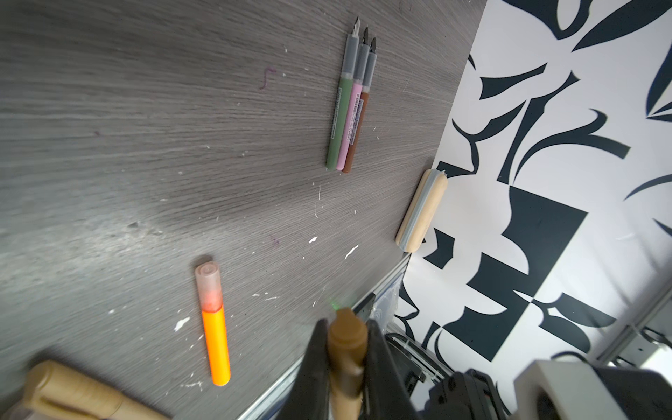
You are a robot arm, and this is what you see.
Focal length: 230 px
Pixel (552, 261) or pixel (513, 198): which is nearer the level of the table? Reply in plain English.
It's pixel (513, 198).
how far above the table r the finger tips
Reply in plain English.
I'd estimate 12.4cm.
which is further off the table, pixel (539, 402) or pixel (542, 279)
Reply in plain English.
Pixel (542, 279) is higher.
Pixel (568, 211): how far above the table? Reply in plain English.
It's 26.3cm up.
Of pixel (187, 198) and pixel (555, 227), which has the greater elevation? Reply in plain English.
It's pixel (555, 227).
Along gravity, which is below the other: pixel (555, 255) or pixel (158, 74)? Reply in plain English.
It's pixel (158, 74).
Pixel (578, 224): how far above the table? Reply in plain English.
It's 28.7cm up.
